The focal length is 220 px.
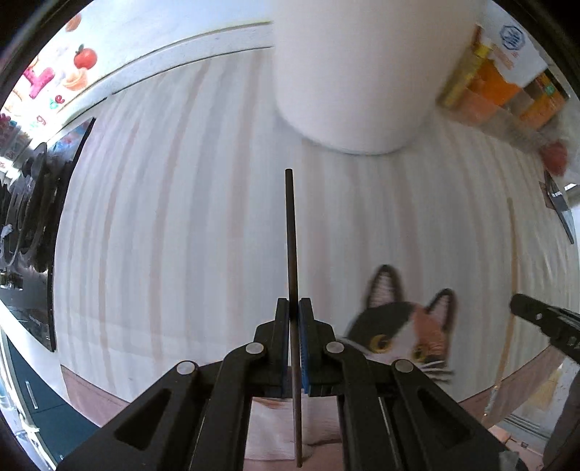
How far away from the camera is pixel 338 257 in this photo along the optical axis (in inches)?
7.18

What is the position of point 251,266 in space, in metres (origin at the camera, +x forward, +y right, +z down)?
(0.183, -0.034, 0.017)

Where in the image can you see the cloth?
(406, 326)

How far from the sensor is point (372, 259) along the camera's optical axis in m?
0.181

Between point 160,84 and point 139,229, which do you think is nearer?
point 139,229

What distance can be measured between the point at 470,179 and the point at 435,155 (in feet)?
0.187

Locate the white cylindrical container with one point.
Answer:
[348, 80]

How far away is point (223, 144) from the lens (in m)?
0.207

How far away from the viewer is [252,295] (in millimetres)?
178

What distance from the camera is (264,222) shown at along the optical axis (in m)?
0.190

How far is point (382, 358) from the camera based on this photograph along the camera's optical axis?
0.161 m

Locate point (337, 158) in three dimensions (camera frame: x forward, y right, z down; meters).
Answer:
(0.200, 0.044, -0.084)

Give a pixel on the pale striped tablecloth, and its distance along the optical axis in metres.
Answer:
(163, 236), 0.191 metres

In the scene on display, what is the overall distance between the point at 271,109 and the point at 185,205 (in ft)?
0.457

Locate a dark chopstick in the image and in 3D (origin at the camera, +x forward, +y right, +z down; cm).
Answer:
(292, 254), at (13.2, 0.0, 0.5)

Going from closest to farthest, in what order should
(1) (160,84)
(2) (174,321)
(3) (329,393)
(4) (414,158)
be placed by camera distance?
(3) (329,393), (2) (174,321), (4) (414,158), (1) (160,84)

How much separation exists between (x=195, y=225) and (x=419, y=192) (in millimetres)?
219

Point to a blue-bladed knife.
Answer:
(562, 214)

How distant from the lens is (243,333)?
0.566ft

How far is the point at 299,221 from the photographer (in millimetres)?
189

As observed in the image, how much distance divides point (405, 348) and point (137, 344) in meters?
0.260

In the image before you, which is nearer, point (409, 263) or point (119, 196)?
point (409, 263)
